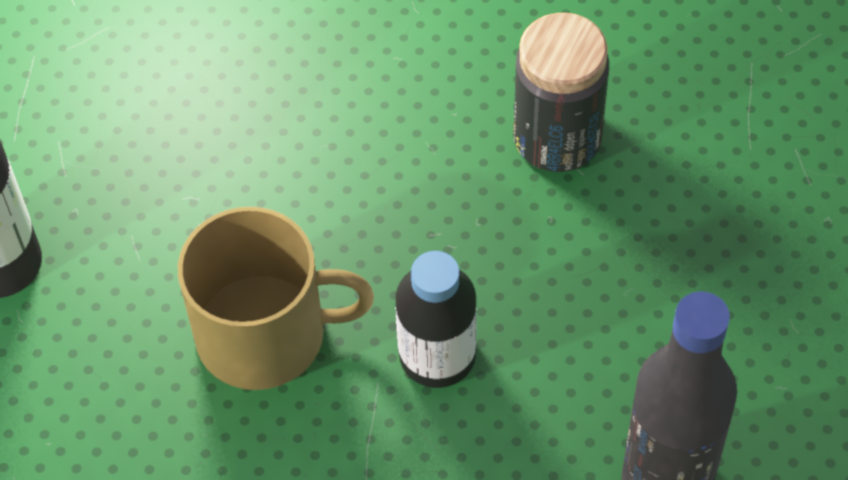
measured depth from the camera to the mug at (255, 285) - 139 cm
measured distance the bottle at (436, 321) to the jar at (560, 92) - 19 cm
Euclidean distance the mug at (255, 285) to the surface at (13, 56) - 27 cm
